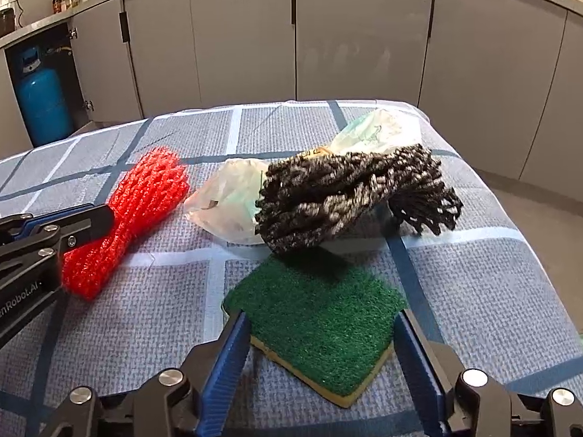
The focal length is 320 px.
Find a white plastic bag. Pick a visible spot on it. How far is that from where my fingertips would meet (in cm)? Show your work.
Where the fingertips would meet: at (322, 324), depth ≈ 12.9 cm
White plastic bag: at (224, 208), depth ≈ 17.2 cm
Forward = object depth − fingertip depth = 17.2 − 12.9 = 4.3 cm
Right of the fingertips ≈ -5.4 cm
Down from the fingertips ≈ -5.2 cm
Total distance = √(forward² + right² + down²) = √(4.3² + (-5.4)² + (-5.2)²) = 8.6 cm
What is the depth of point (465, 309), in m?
0.154
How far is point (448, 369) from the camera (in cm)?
8.0
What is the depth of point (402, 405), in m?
0.121
